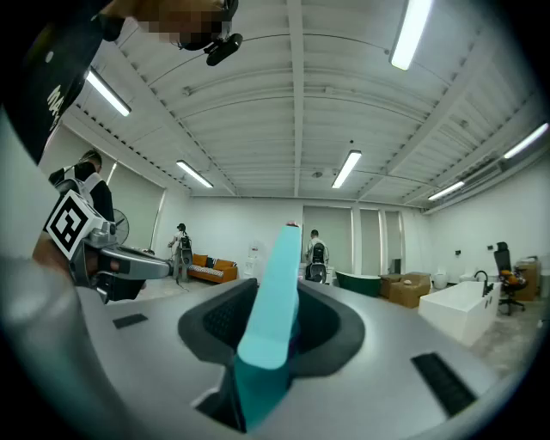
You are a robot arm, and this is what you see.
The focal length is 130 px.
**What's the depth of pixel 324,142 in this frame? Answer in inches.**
73.9 in

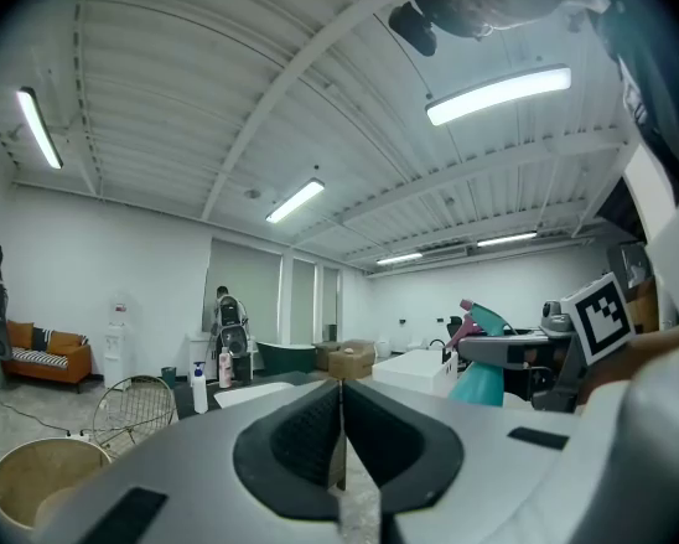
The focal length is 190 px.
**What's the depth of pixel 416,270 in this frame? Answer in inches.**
198.1 in

